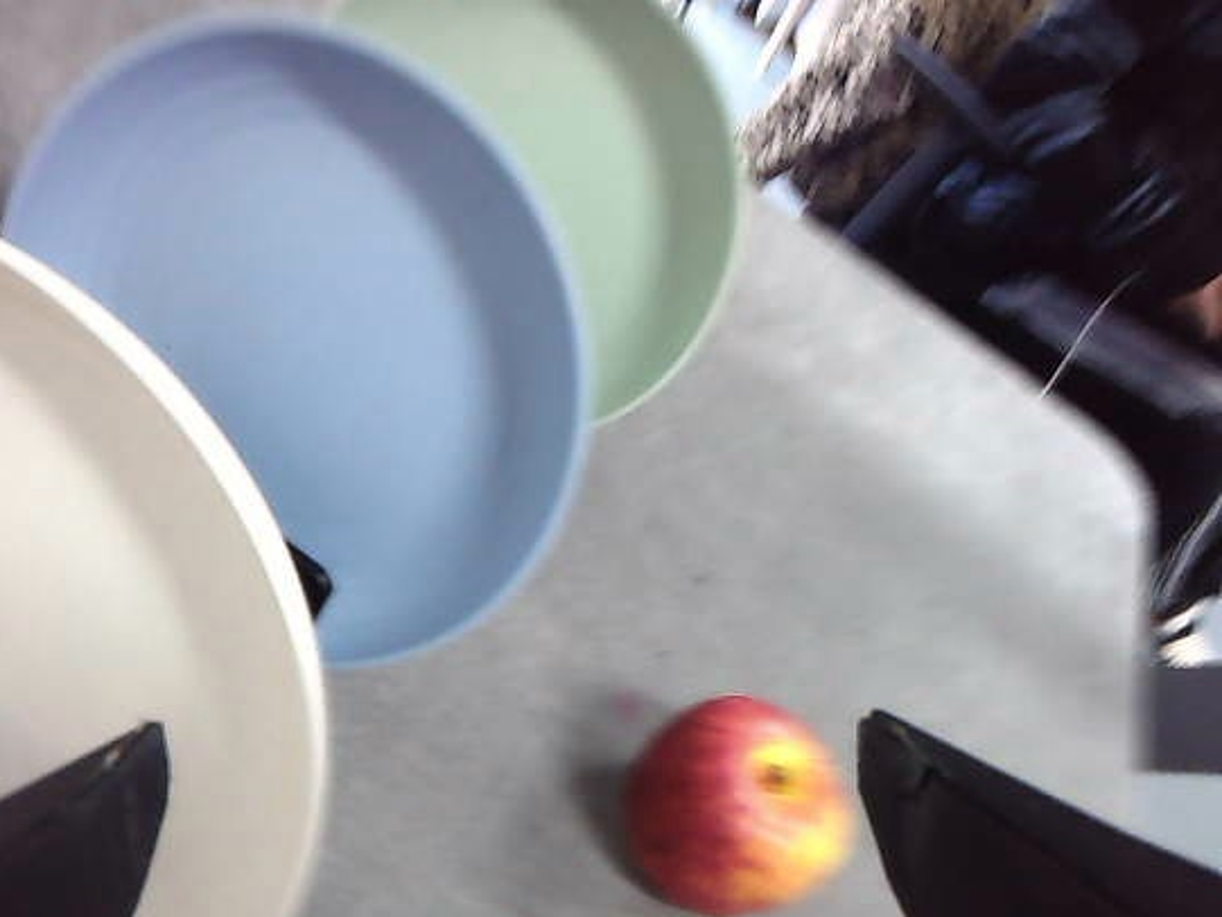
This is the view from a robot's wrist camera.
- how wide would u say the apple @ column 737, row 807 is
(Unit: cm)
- about 8.0 cm
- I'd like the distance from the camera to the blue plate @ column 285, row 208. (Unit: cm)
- about 32.4 cm
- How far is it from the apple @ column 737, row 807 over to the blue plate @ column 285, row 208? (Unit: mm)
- about 244 mm
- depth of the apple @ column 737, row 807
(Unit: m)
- about 0.345 m
